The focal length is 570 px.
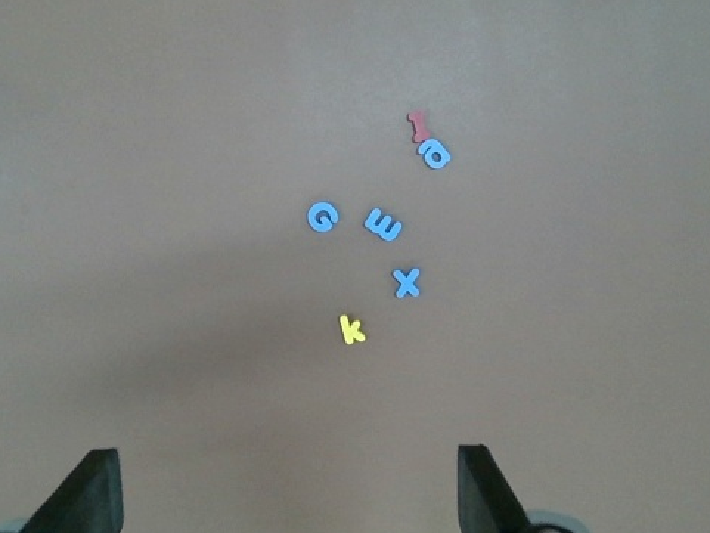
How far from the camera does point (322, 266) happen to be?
0.631 m

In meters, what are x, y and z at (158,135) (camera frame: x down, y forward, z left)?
(-0.141, 0.597, 0.210)

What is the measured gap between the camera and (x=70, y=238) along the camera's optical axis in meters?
0.615

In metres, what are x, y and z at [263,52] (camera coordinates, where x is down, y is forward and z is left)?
(-0.224, 0.585, 0.096)

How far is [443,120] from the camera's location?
60.5 cm

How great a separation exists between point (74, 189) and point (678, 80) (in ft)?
2.150

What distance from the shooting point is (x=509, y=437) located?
679 millimetres

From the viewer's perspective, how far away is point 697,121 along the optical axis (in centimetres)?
61.6

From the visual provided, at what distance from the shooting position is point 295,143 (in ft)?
1.981

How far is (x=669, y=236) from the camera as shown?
0.639m

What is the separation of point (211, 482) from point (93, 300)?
25.5cm

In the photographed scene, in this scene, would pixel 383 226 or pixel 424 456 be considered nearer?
pixel 383 226

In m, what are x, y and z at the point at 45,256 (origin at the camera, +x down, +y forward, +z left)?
(-0.011, 0.618, 0.345)

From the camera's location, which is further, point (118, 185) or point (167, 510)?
point (167, 510)

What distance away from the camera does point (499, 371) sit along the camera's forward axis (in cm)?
66.3

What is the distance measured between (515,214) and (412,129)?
14.6cm

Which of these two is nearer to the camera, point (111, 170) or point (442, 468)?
point (111, 170)

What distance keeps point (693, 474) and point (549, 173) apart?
402 mm

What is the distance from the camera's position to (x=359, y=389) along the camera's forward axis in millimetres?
661

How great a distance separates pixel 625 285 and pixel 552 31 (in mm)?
287

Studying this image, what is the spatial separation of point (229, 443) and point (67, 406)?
0.194 m
